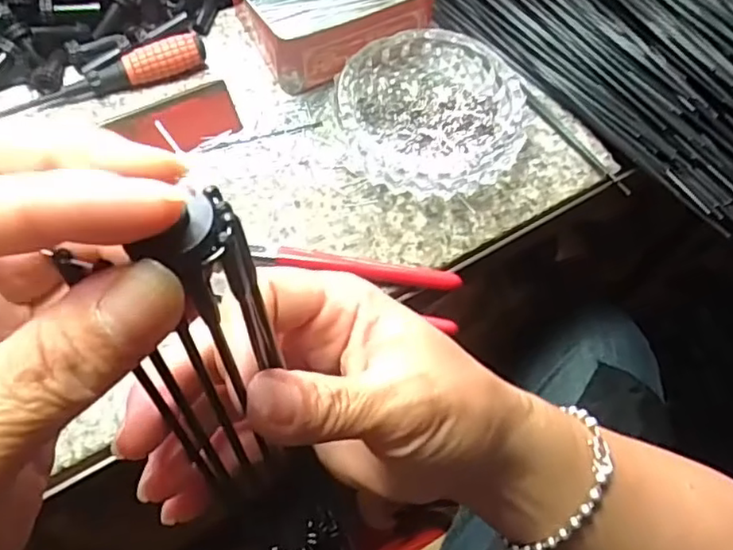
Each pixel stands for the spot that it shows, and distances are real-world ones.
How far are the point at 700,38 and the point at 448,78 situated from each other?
6.60 inches

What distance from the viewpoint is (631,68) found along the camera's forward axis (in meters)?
0.433

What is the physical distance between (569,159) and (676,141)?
0.069m

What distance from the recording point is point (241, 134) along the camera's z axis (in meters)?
0.418

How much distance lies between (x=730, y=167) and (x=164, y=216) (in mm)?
411

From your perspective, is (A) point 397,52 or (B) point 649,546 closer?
(B) point 649,546

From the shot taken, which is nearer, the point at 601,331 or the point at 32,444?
the point at 32,444

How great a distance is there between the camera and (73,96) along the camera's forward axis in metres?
0.425

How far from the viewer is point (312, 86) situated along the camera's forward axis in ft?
1.430

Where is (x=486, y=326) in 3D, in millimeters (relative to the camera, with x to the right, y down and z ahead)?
(210, 89, 1103)

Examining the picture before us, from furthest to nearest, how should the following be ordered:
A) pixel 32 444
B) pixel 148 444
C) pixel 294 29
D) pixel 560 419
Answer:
pixel 294 29 > pixel 560 419 > pixel 148 444 > pixel 32 444

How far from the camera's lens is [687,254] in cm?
117.2

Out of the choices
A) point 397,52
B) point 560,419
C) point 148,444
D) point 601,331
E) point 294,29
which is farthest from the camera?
point 601,331

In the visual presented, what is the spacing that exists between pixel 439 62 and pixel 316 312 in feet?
0.957

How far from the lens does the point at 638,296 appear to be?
1.195m

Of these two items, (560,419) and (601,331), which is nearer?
(560,419)

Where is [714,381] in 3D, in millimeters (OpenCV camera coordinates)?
(646, 199, 1177)

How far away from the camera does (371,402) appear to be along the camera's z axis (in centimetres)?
18.0

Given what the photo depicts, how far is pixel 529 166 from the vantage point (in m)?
0.420

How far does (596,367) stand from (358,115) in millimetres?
282

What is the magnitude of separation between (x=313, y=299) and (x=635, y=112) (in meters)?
0.320

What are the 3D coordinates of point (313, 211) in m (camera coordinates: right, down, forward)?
(-0.033, -0.040, 0.398)

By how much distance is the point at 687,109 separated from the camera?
41.9 centimetres
